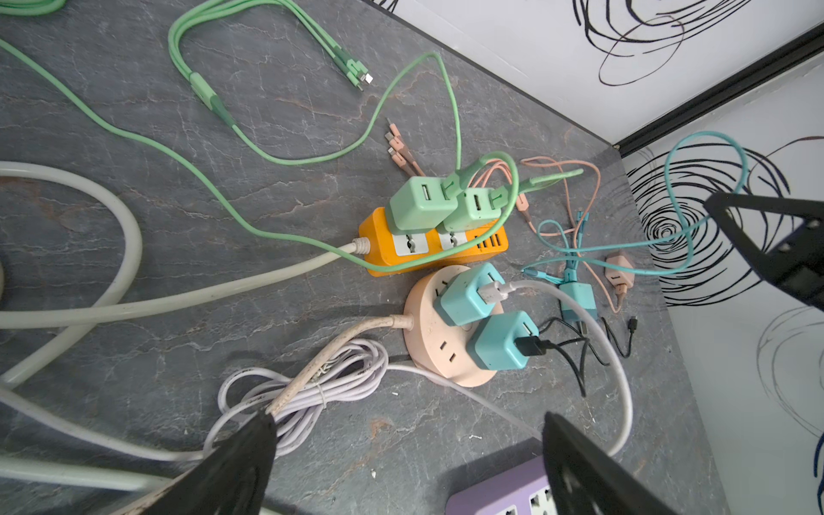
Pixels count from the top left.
An instruction says 'move ___ from the orange power strip near (387,249) to reach the black lead near (533,346)' in the camera's view. Which word would make it wrong, right or left?

left

Picture this frame reflected across its vertical center line. On which side of the orange power strip near (387,249), right or left, does the black lead near (533,346) land?

left

